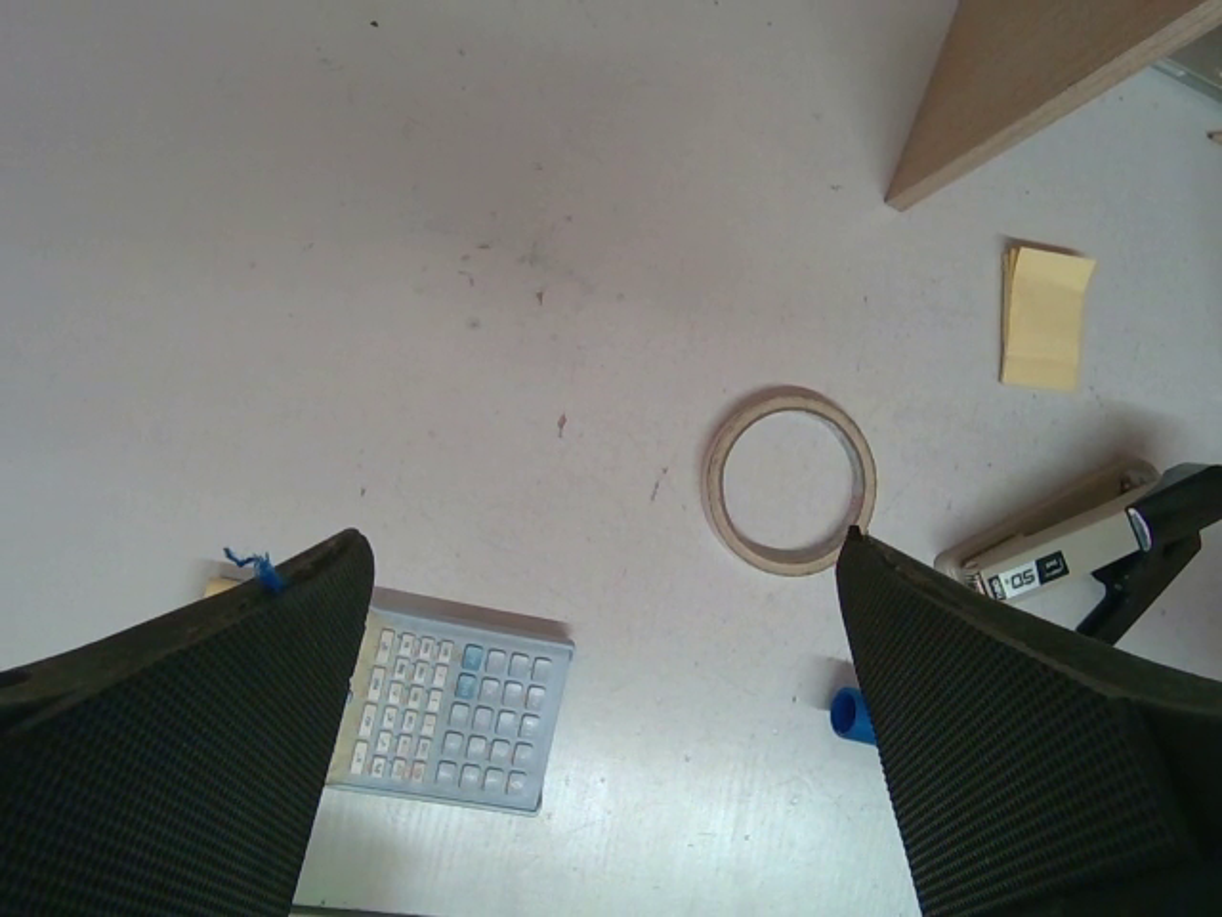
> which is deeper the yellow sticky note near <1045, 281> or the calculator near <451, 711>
The yellow sticky note
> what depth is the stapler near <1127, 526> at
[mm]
375 mm
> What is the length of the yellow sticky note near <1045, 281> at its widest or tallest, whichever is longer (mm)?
75 mm
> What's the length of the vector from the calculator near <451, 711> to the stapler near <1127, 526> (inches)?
13.5 in
